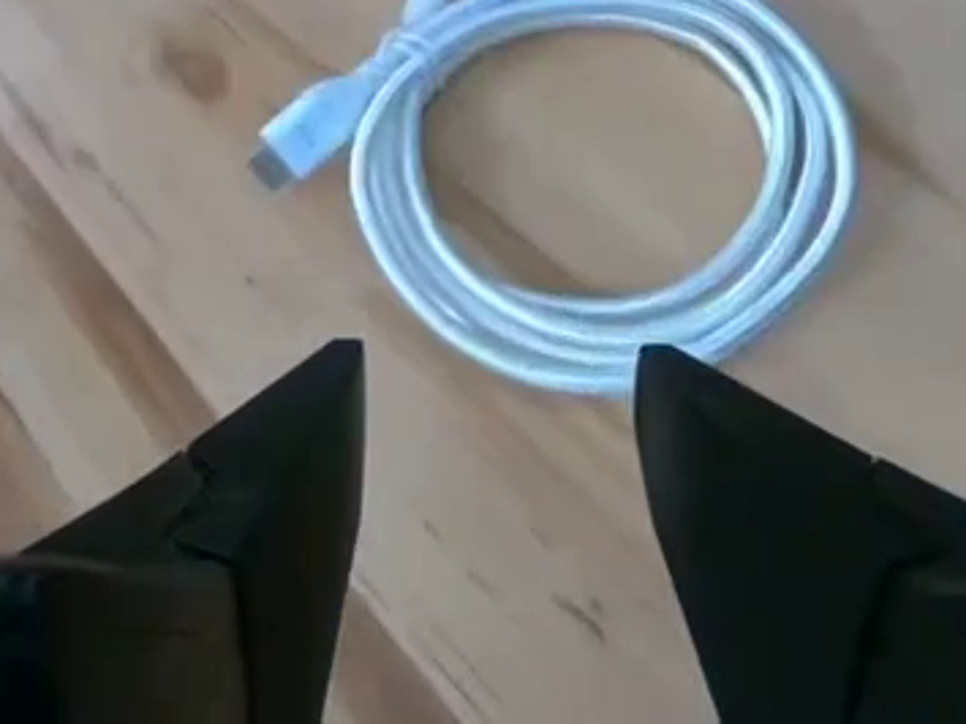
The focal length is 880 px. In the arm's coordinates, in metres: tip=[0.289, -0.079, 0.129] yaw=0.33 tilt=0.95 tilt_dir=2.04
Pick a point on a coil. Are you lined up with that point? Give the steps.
Coil: at (610, 167)
Where the gripper would land if lowered vertically: (579, 606)
Gap right in the image ≈ 0.020 m
Gap up in the image ≈ 0.125 m
Image right, in the arm's axes = (cos(yaw), sin(yaw)) = (cos(0.33), sin(0.33)) = (0.946, 0.324)
Image up, in the arm's axes = (-sin(yaw), cos(yaw)) = (-0.324, 0.946)
Move = gap right × image right + gap up × image up = 0.020 × (0.946, 0.324) + 0.125 × (-0.324, 0.946) = (-0.022, 0.125) m
Target = tip + move = (0.289, -0.079) + (-0.022, 0.125) = (0.267, 0.046) m
Distance to move = √((-0.022)² + 0.125²) = 0.127 m
Lined up (within 0.02 m)? 0.127 ≥ 0.02, so no
